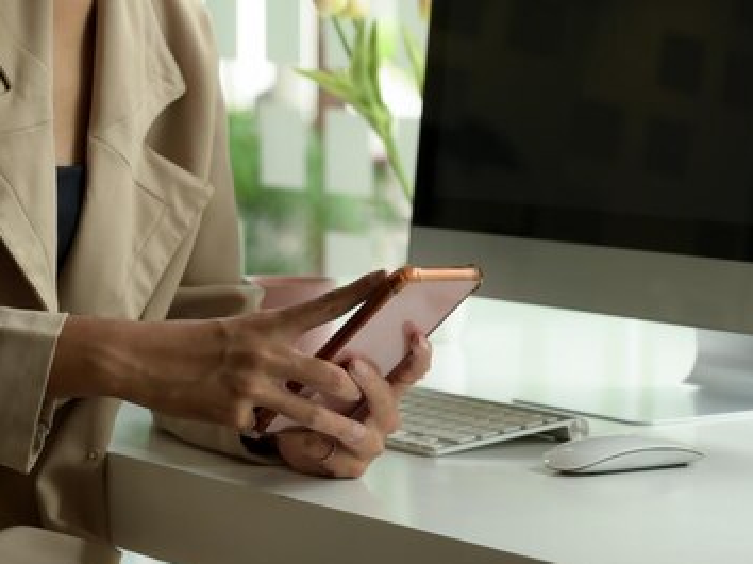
> Depth of the white keyboard from the viewer? (in meters) Digits only.
2.11
> real length of the smartphone at 388,324? (in meters) Digits only.
0.17
> Longest visible extent of the computer mouse? (in meters) Digits only.
0.10
> Find the depth of the monitor stand. (in meters) Digits only.
2.32
